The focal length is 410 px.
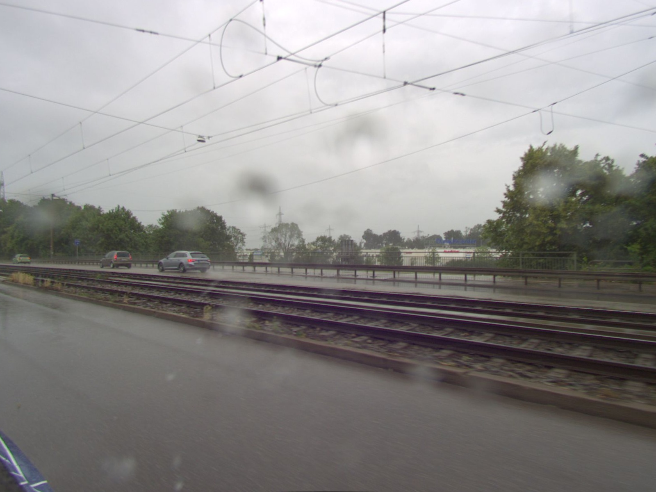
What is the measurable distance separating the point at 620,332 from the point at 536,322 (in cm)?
125

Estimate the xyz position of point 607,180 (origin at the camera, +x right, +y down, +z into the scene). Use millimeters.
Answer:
(15078, -3434, 21993)

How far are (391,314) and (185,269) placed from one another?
21206mm

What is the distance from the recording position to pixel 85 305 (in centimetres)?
1150

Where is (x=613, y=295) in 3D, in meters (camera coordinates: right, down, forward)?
(10.56, 1.78, 15.06)

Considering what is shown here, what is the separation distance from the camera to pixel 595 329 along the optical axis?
6936 millimetres

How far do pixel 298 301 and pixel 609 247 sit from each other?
23033 mm

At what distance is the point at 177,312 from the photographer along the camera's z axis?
1004 centimetres

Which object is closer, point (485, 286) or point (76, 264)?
point (485, 286)

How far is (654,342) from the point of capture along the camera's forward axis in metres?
5.69

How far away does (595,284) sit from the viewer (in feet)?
61.4

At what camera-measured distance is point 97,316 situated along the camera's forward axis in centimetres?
1033

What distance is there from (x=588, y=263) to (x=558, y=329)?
60.2 feet

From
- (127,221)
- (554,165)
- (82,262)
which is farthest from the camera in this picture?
(127,221)

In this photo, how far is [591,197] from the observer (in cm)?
2213

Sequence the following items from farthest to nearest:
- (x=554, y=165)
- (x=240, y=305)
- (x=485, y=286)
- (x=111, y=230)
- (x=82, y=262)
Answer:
1. (x=111, y=230)
2. (x=82, y=262)
3. (x=554, y=165)
4. (x=485, y=286)
5. (x=240, y=305)

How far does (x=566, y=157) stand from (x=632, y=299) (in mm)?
12843

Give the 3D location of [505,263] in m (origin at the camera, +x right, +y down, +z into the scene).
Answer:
(10.86, 1.05, 24.92)

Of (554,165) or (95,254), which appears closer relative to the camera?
(554,165)

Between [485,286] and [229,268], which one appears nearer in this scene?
[485,286]

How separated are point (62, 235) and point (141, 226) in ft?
43.0

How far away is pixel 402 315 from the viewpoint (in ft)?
27.9

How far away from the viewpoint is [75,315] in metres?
10.2
